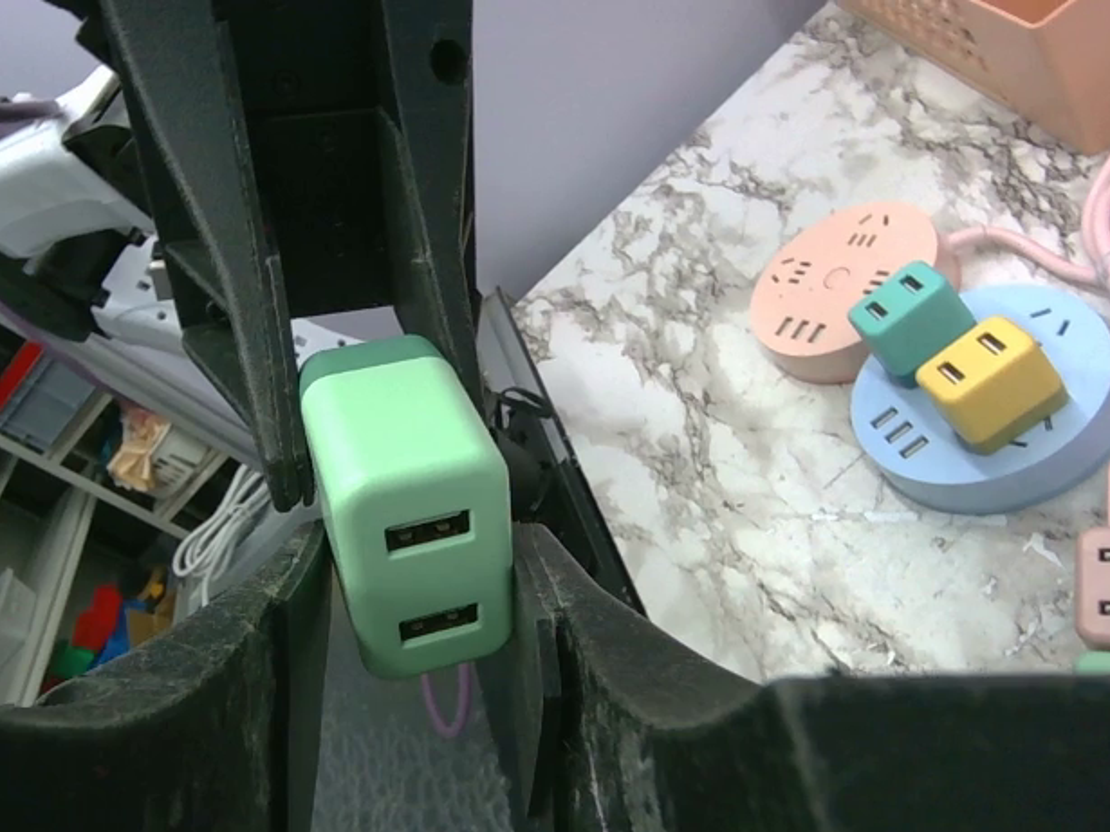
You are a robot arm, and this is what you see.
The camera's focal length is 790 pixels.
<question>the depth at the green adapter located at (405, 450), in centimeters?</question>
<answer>10.7cm.</answer>
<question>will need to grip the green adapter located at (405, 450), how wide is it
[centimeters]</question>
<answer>2.6cm.</answer>
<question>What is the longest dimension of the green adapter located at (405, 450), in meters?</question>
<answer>0.054m.</answer>
